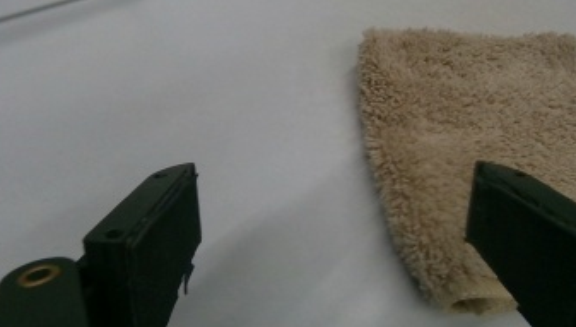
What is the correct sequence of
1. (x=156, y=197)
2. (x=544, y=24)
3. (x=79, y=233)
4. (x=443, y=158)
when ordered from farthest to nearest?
(x=544, y=24), (x=443, y=158), (x=79, y=233), (x=156, y=197)

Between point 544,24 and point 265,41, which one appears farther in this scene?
point 544,24

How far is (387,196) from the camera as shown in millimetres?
146

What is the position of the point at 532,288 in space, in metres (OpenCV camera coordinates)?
(0.050, 0.026, 0.075)

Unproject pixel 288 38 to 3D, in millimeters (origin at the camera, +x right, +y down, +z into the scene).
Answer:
(0, -64, 192)

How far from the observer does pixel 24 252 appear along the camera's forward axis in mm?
121

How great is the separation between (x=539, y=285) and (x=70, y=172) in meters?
0.147

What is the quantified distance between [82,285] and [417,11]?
22.5 centimetres

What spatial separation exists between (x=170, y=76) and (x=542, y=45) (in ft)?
0.618

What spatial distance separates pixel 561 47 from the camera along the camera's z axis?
0.190m

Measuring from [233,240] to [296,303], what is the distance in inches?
1.21

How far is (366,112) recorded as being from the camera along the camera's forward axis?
16.4cm

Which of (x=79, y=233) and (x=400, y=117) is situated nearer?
(x=79, y=233)

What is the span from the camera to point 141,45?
17.4 centimetres

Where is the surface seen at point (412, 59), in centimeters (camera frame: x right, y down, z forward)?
(5.8, -4.8, 17.1)

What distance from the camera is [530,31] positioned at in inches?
8.97

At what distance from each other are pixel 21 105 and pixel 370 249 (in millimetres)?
148

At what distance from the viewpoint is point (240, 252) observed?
13.1cm

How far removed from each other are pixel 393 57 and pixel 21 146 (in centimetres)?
15.9

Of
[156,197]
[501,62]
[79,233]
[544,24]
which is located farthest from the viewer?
[544,24]

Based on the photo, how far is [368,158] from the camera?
0.159 metres

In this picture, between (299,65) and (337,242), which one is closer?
(337,242)

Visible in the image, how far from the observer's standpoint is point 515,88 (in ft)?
0.563
